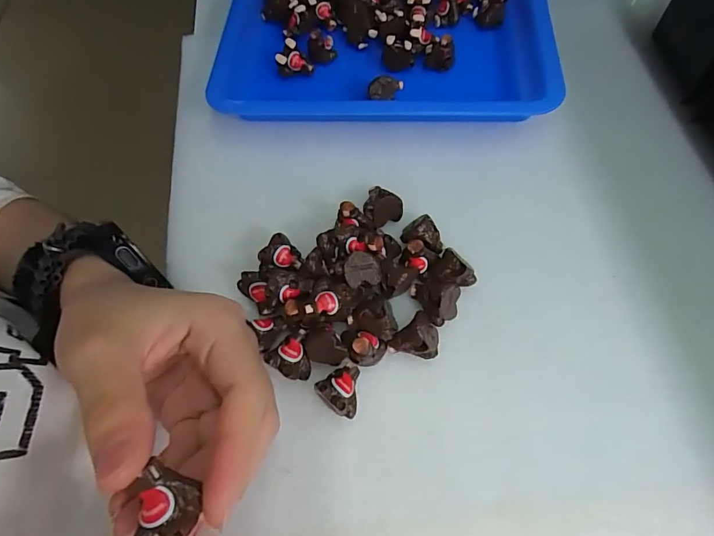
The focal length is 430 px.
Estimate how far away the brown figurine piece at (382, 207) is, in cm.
24.9
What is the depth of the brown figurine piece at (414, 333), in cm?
21.2
